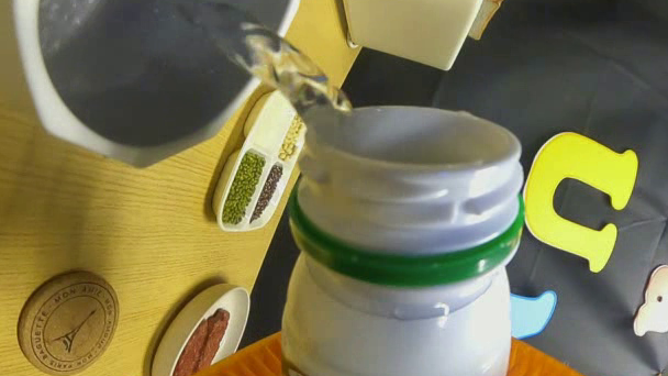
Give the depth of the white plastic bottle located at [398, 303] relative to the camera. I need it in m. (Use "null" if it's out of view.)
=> The white plastic bottle located at [398, 303] is at a depth of 0.065 m.
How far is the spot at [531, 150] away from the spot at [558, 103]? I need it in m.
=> The actual distance between the spot at [531, 150] and the spot at [558, 103] is close to 0.164 m.
